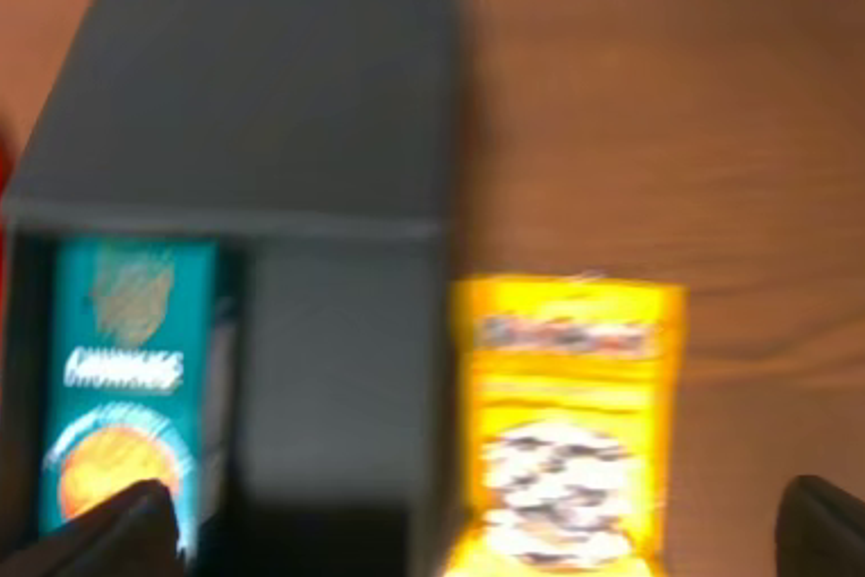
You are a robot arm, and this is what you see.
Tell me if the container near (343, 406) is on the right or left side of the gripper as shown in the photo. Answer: Left.
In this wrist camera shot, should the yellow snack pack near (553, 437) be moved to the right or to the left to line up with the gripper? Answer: Left.
